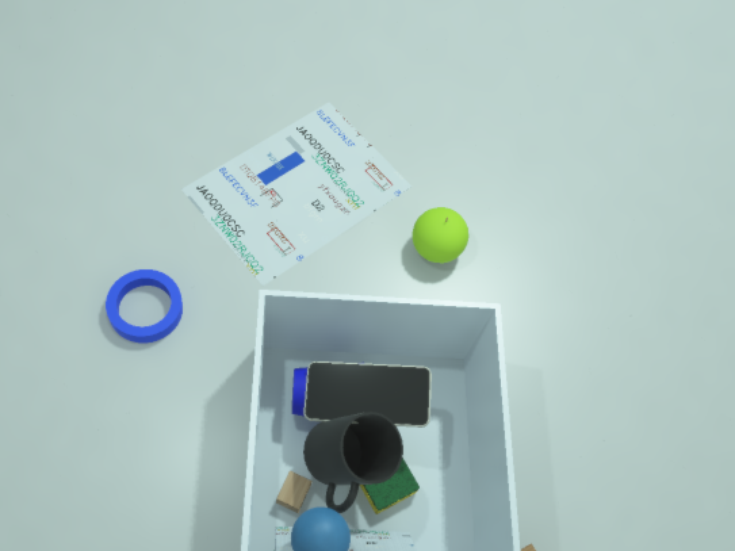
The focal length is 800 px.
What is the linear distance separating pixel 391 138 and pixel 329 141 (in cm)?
10.3

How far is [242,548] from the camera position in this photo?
832 mm

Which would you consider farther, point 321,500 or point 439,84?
point 439,84

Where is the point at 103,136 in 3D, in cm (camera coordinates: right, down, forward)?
(-42.0, -22.2, 125.7)

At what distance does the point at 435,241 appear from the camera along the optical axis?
3.819ft

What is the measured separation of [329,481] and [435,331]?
9.53 inches

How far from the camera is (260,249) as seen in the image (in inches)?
47.08

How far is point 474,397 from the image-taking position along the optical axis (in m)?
1.08

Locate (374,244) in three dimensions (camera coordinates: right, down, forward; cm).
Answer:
(1.0, -4.7, 122.5)

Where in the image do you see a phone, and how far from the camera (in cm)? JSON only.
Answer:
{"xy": [368, 391], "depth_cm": 101.1}

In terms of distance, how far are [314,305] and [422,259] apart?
27.8 cm

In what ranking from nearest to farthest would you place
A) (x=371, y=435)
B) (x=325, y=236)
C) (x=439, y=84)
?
(x=371, y=435), (x=325, y=236), (x=439, y=84)

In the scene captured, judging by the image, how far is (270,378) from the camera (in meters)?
1.10

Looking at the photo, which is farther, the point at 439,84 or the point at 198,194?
the point at 439,84

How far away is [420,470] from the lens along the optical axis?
106.7 cm

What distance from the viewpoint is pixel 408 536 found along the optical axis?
3.168ft

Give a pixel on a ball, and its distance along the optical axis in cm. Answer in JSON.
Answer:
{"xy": [320, 538], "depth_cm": 85.3}

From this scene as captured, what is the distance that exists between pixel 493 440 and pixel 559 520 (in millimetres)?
181

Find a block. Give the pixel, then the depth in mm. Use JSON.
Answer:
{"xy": [294, 492], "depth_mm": 1007}

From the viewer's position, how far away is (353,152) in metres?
1.30
